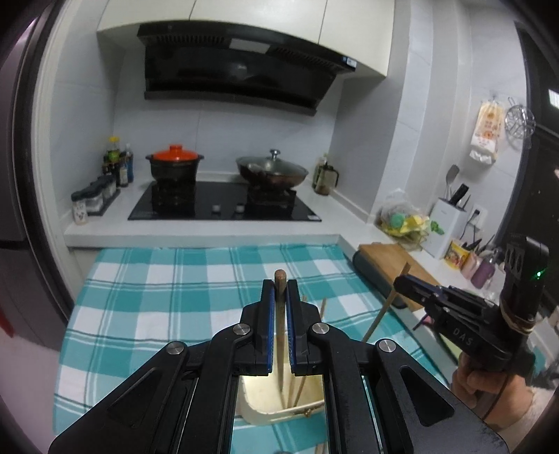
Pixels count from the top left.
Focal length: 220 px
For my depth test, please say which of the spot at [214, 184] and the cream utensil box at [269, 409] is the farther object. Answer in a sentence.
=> Looking at the spot at [214, 184] and the cream utensil box at [269, 409], the one further back is the spot at [214, 184].
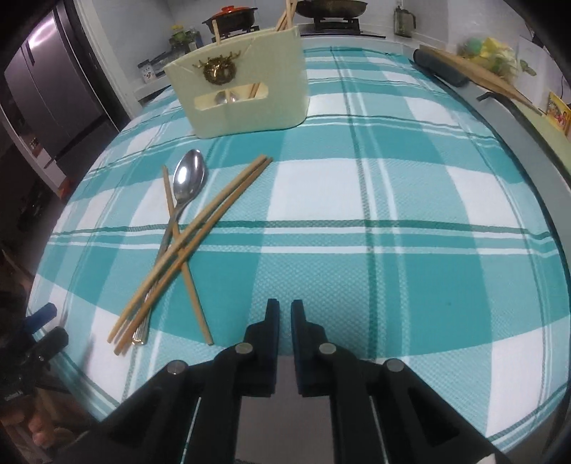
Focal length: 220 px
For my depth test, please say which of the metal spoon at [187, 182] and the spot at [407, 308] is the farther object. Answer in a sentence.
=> Looking at the metal spoon at [187, 182] and the spot at [407, 308], the one further back is the metal spoon at [187, 182].
